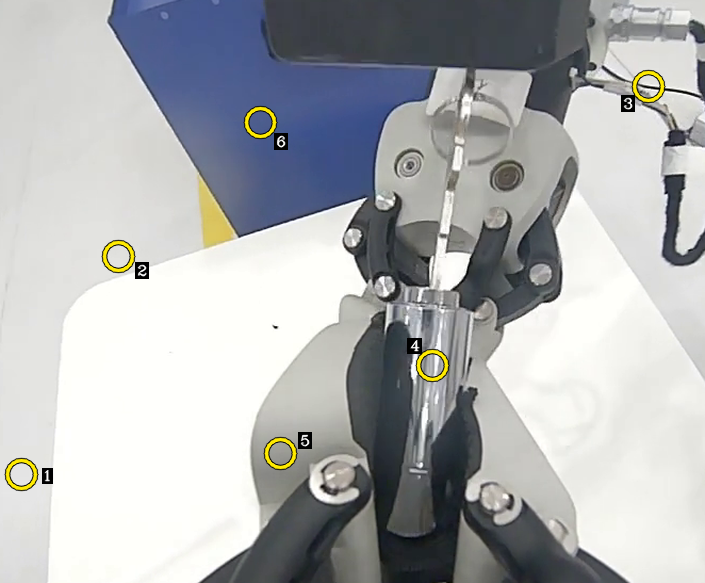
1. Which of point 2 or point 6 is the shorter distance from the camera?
point 6
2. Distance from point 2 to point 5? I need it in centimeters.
163.3
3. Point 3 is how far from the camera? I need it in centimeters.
150.7
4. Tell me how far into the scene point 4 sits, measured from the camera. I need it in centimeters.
10.8
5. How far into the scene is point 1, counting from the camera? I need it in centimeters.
120.8
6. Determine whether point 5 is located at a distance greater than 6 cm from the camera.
Yes
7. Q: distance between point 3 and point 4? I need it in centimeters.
176.3
